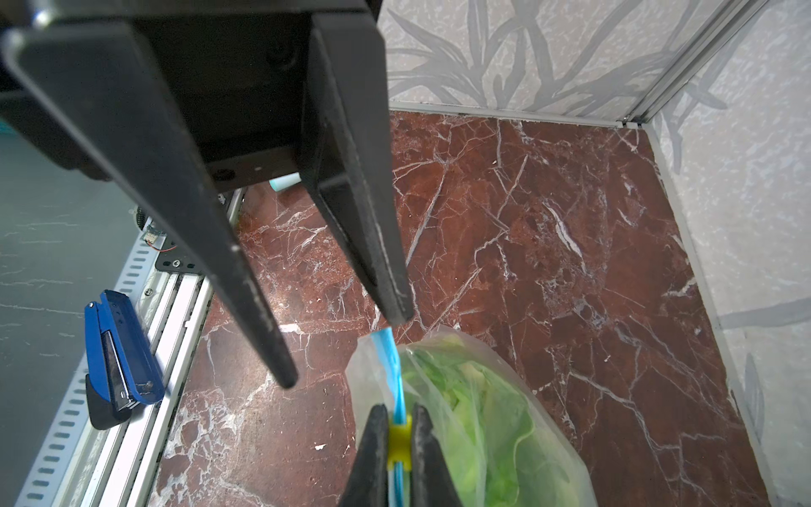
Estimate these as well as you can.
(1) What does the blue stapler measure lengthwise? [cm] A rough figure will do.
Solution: 15 centimeters
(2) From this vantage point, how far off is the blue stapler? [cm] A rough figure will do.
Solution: 33 centimeters
